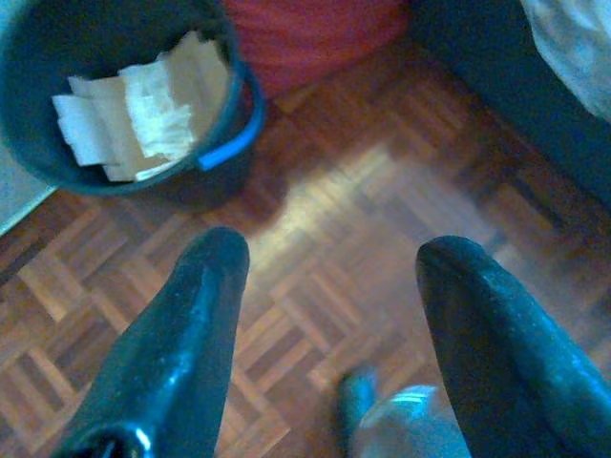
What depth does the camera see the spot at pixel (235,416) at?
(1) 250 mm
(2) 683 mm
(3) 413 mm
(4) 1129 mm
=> 2
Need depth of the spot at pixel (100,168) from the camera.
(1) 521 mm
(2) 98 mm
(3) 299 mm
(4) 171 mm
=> 1
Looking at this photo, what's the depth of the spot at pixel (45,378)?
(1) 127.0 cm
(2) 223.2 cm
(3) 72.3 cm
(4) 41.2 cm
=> 3
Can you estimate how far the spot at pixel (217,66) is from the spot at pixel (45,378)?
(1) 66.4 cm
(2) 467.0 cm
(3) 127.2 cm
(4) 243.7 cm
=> 1
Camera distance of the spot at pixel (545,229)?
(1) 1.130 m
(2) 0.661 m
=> 2
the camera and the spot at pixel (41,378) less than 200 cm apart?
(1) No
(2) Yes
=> 2
